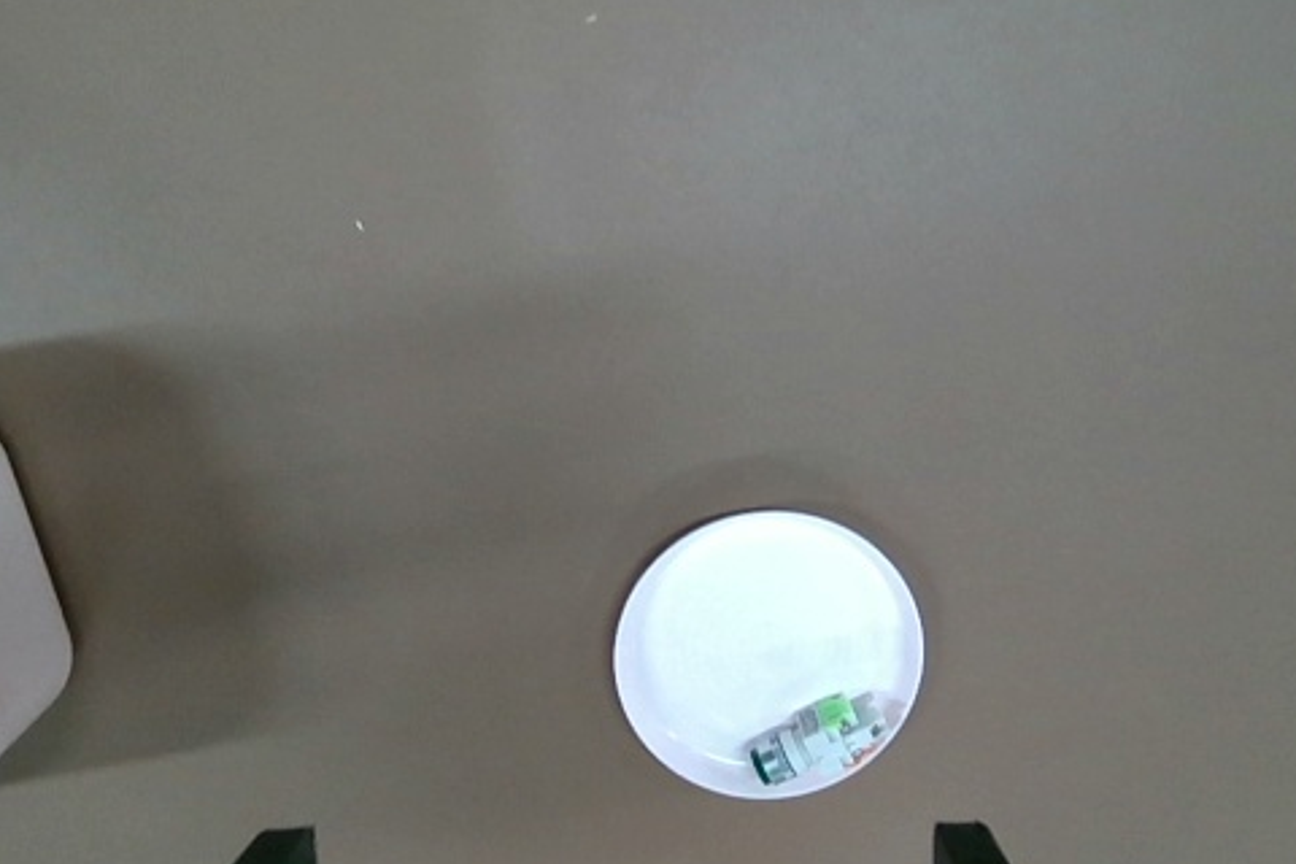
Input: would the pink plate at x=754, y=625 be more than 84 millimeters across
Output: Yes.
Input: Camera-to-pink plate at x=754, y=625 range? Tell me briefly.
Output: About 632 millimeters from the camera.
